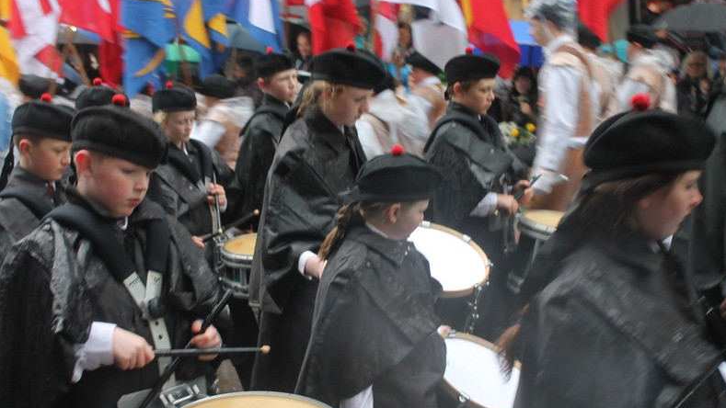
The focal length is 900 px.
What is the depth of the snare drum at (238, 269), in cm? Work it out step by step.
Opposite edges: (247, 233), (238, 297)
Actual size: about 39.6 cm
Size in pixels = sqrt((247 - 238)^2 + (297 - 233)^2) = 65 px
Depth = focal length * actual size / size in pixels = 900 * 39.6 / 65 = 548.3 cm
